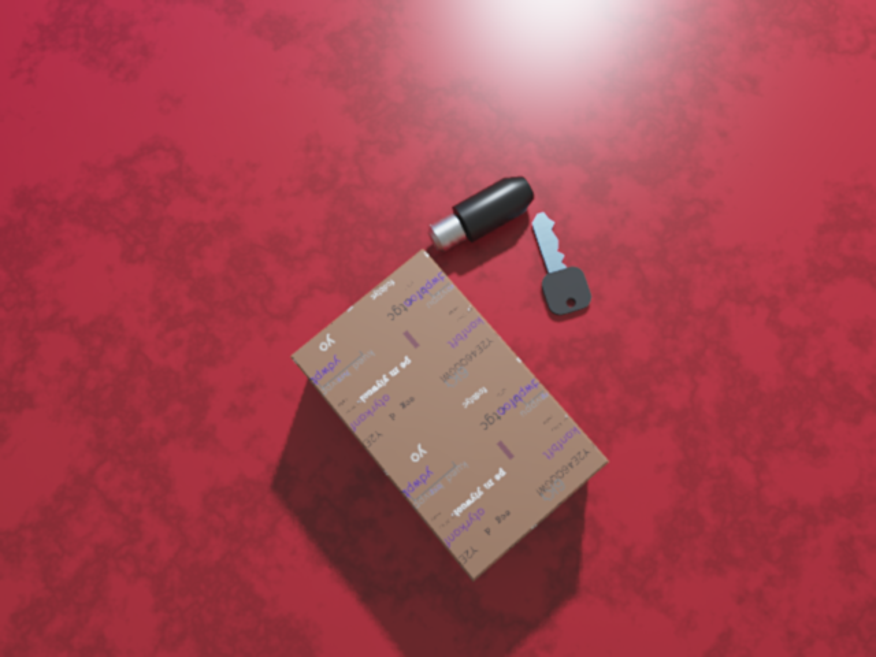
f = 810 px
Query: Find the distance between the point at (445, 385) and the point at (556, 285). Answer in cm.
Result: 7.5
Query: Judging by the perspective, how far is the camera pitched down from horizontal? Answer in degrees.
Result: 79
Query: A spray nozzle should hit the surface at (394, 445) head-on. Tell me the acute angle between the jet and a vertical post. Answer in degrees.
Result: 0
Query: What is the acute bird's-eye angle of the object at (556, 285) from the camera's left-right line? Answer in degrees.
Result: 73
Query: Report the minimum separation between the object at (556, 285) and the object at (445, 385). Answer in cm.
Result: 2.9
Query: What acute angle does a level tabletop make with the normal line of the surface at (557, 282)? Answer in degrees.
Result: 90
